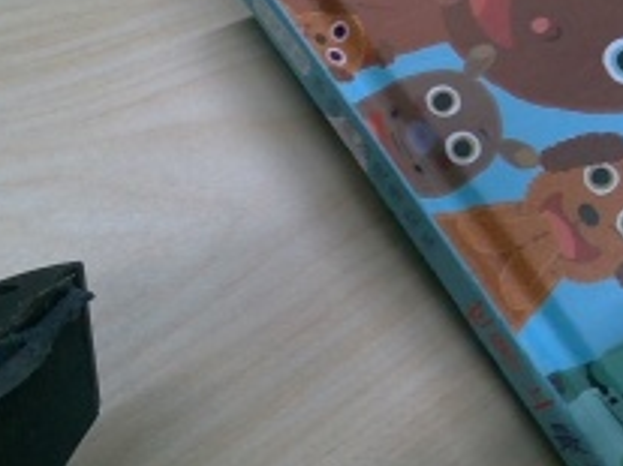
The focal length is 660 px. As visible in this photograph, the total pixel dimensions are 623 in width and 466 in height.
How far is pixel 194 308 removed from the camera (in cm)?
12.0

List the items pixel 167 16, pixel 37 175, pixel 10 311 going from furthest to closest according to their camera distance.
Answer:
pixel 167 16, pixel 37 175, pixel 10 311

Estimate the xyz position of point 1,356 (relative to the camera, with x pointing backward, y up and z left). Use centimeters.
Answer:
(-6.9, -1.3, 3.2)

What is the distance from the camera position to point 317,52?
5.13 inches

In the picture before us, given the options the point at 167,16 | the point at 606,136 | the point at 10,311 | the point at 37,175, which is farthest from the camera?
the point at 167,16

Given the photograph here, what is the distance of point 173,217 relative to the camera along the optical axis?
128mm

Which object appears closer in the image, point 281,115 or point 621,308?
point 621,308

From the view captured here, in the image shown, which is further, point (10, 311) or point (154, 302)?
point (154, 302)

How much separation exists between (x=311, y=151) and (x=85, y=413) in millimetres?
74

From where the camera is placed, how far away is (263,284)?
12.5 centimetres

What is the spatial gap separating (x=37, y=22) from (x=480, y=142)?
0.097 meters

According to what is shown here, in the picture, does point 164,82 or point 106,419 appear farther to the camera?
point 164,82

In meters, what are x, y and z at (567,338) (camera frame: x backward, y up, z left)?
(-0.108, -0.018, -0.044)

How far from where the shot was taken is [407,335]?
125mm

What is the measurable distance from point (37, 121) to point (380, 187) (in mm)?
69

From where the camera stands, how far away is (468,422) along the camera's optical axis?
119 mm

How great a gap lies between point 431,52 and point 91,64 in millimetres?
71

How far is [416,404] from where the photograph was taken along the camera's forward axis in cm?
11.9

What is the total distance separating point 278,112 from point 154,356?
0.060m

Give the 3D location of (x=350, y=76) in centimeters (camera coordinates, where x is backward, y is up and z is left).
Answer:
(-12.7, 3.0, -0.8)

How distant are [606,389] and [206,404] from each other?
0.067 metres

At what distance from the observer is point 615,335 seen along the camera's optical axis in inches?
4.17

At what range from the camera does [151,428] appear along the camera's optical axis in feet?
0.358
